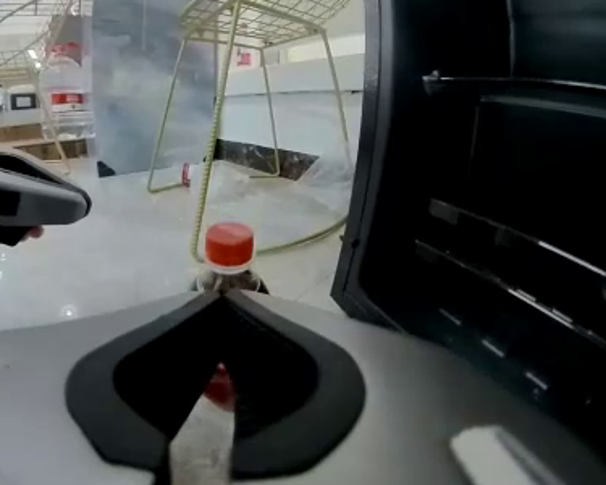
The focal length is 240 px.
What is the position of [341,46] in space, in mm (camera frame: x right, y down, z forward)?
(192, -689, 736)

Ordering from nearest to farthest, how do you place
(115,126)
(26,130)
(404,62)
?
(404,62)
(115,126)
(26,130)

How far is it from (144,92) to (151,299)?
767mm

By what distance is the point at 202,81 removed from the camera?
781 millimetres

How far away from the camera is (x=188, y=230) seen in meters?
0.44

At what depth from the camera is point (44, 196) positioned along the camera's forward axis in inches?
4.02

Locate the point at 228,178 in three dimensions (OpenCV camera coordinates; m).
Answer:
(-0.178, -0.153, 0.567)

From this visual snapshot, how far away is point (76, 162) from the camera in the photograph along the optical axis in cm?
75.4

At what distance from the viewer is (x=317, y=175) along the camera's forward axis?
22.20 inches

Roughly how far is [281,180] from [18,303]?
0.75 m

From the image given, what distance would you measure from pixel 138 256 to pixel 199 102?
771 millimetres

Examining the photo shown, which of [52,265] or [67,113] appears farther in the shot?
[67,113]

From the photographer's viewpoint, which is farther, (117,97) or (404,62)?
(117,97)

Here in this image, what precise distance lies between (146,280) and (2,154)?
0.24 metres

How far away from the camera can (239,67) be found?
0.81 m

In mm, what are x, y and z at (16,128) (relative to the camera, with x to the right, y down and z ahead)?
(-1552, -529, 642)

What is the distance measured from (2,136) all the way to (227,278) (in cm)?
170.7

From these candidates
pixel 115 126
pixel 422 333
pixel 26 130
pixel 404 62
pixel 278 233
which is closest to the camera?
pixel 404 62

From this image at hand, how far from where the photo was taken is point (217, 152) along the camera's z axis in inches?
39.74

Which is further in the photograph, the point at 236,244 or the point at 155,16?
the point at 155,16

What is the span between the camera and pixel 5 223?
0.09 meters

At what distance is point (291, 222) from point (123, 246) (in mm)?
336

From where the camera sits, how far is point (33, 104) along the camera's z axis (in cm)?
94.7
